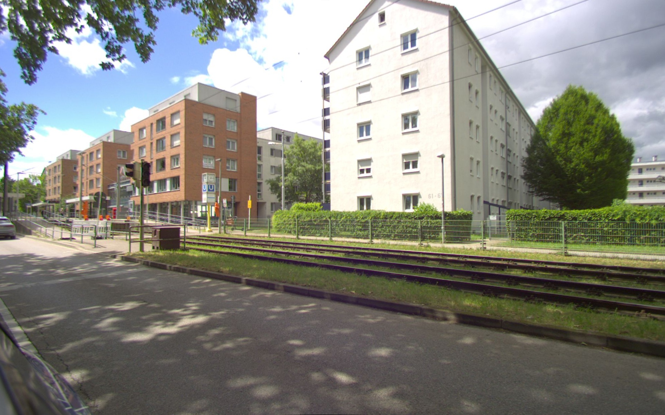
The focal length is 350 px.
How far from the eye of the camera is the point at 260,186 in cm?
5408

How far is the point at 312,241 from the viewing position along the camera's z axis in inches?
693

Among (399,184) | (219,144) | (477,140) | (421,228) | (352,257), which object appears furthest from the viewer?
(219,144)

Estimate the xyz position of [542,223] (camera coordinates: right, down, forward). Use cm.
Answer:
(990, 80, 1591)

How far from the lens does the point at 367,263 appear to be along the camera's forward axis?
10.4m

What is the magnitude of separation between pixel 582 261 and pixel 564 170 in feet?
92.5

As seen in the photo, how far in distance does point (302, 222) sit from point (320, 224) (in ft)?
4.53

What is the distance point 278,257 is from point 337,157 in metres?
17.8

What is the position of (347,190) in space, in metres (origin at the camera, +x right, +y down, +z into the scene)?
(1.61, -1.23, 26.94)

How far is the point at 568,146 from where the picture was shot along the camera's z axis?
30849mm

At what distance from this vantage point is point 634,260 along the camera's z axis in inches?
378

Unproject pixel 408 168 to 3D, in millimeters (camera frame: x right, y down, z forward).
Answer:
(5705, -2598, 24403)

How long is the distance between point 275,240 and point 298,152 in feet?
100

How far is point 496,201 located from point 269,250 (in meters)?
25.4

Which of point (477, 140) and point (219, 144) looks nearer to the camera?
point (477, 140)

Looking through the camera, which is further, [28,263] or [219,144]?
[219,144]

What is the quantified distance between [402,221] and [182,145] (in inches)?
1411

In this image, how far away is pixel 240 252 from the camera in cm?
1344

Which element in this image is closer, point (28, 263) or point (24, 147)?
point (28, 263)

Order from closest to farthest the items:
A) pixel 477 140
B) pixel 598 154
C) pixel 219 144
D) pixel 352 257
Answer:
pixel 352 257, pixel 477 140, pixel 598 154, pixel 219 144

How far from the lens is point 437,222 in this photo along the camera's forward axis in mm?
15823

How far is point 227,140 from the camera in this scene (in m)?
48.6

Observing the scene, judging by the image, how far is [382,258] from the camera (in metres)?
11.4
